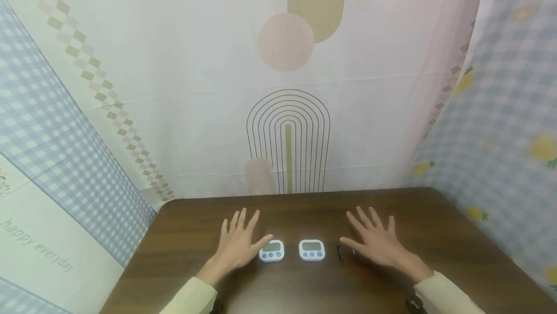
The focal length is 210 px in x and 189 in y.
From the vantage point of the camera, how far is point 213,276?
42.2 cm

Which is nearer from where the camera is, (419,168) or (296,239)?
(296,239)

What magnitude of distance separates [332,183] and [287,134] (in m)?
0.28

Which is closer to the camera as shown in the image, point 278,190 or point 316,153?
point 316,153

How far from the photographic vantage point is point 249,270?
536 millimetres

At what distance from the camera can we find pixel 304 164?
2.287 feet

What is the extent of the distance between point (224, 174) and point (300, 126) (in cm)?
31.1

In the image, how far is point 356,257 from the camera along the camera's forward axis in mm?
547

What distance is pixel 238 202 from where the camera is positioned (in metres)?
0.75

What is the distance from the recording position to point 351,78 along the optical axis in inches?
20.47

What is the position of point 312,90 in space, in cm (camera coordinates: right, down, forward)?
(9.2, -19.0, 53.5)

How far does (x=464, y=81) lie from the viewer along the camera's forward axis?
54.3 cm

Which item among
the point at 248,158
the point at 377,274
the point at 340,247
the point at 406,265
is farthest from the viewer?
the point at 248,158

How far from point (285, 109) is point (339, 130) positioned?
0.18 meters

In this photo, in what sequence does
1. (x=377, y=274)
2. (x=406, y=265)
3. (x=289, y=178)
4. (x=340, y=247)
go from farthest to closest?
(x=289, y=178)
(x=340, y=247)
(x=377, y=274)
(x=406, y=265)

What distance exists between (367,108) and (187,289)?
2.059ft

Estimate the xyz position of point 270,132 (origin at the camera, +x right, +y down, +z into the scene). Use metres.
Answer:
(-0.020, -0.080, 0.612)

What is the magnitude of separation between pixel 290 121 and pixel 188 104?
276mm

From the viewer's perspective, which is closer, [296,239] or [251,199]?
[296,239]

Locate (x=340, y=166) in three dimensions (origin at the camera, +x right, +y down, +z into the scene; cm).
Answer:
(21.5, 3.6, 70.2)

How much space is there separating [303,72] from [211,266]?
530 millimetres

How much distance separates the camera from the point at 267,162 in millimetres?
675

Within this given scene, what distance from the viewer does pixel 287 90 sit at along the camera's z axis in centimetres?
53.4
